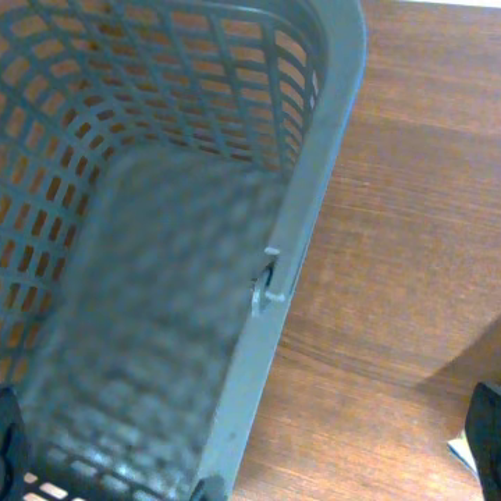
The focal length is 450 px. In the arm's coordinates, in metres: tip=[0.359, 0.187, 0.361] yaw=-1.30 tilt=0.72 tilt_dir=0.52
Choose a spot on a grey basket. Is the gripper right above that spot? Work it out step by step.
Grey basket: pixel (71, 148)
Spot straight below the gripper: (324, 371)
Error right in the picture: about -0.241 m
Error up in the picture: about 0.219 m
Picture right, in the arm's axes = (cos(yaw), sin(yaw)) = (cos(-1.30), sin(-1.30)) = (0.267, -0.964)
Picture up, in the arm's axes = (-sin(yaw), cos(yaw)) = (0.964, 0.267)
Move = error right * picture right + error up * picture up = -0.241 * (0.267, -0.964) + 0.219 * (0.964, 0.267) = (0.147, 0.291) m
Target = tip + move = (0.359, 0.187) + (0.147, 0.291) = (0.506, 0.478) m
Length of the move = sqrt(0.147^2 + 0.291^2) = 0.326 m
Lined up (within 0.02 m)? 0.326 >= 0.02, so no
